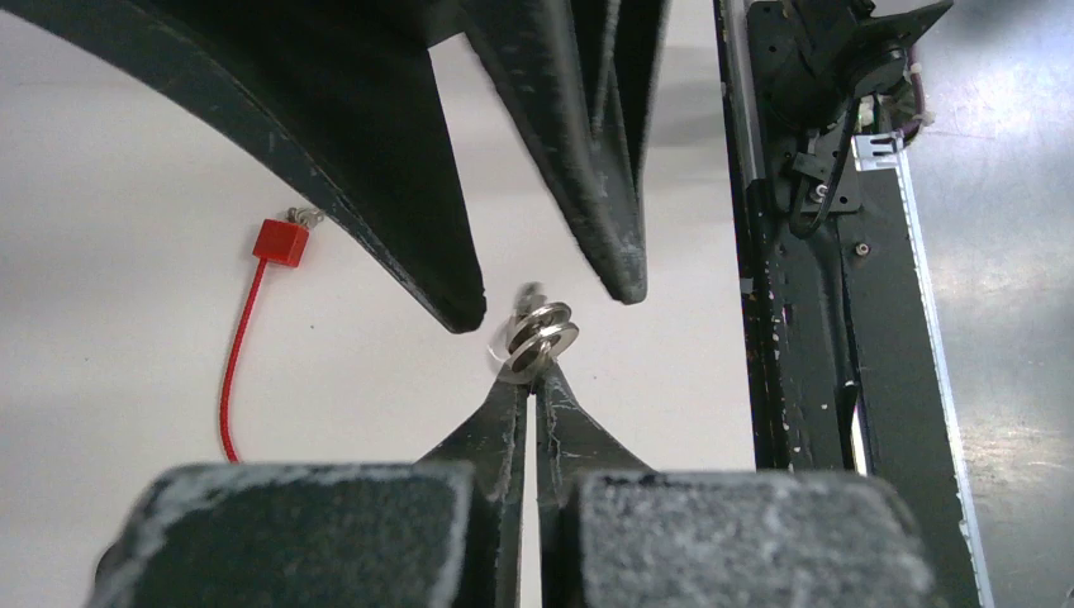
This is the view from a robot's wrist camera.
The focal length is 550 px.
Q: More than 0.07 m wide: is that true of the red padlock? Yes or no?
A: No
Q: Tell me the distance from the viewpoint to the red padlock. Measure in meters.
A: 0.423 m
